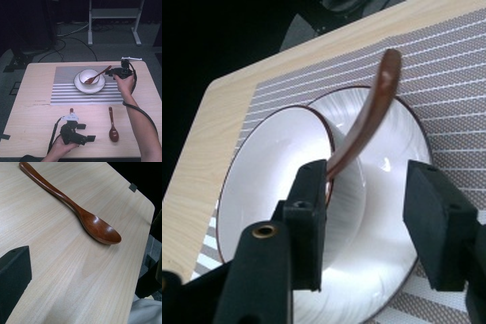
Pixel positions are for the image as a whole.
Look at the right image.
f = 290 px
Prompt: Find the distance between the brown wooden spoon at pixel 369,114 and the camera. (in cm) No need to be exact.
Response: 9cm or so.

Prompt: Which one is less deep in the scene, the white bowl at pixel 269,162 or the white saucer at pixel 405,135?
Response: The white saucer sits closer.

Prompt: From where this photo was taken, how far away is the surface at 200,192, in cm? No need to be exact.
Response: It's roughly 44cm from the lens.

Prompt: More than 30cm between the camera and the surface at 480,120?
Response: No

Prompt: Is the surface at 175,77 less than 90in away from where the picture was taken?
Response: Yes

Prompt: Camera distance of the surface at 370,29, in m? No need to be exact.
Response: Roughly 0.29m from the viewpoint.

